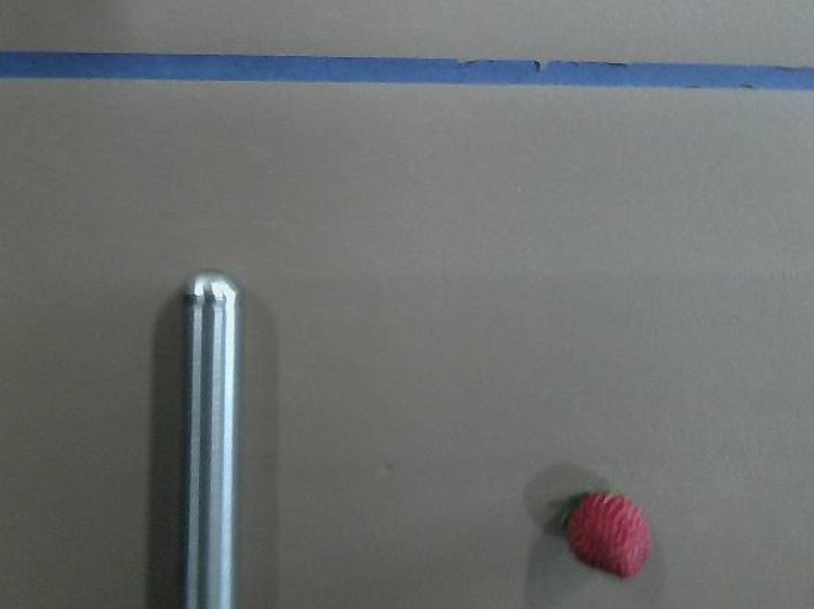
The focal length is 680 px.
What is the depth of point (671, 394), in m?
0.284
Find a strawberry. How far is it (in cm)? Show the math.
Position in the image: (605, 527)
Opposite edges: (594, 567), (620, 495)
Span in the image = sqrt((620 - 594)**2 + (567 - 495)**2) = 77 px
Real span ~ 2.9 cm
Distance from the camera = focal length * real span / span in the image = 680 * 2.9 / 77 = 25.6 cm
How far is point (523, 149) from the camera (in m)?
0.274
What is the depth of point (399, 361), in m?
0.273
